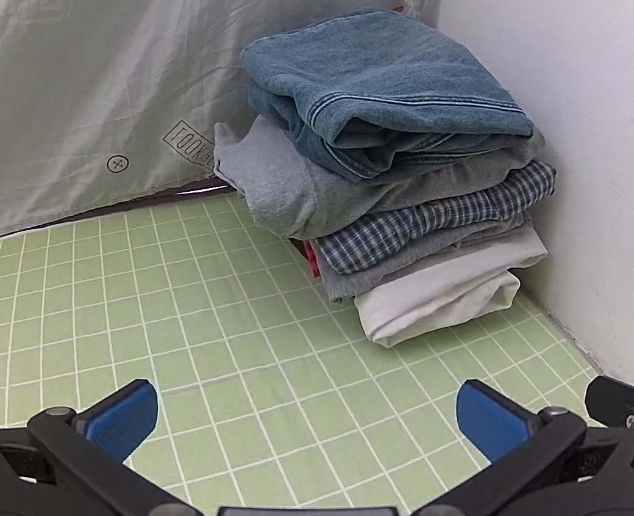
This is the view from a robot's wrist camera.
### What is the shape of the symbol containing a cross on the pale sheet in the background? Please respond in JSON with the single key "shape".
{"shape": "circle"}

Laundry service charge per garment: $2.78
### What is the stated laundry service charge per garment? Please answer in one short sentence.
The laundry service charge is $2.78 per garment.

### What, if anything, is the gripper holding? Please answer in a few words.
Nothing; it is empty.

### How far back from the lens is the green gridded mat at (125, 308)? Use a full sentence.
Looking through the camera, the green gridded mat at (125, 308) is about 45.4 cm away.

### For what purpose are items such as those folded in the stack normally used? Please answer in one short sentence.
They are normally worn as clothing.

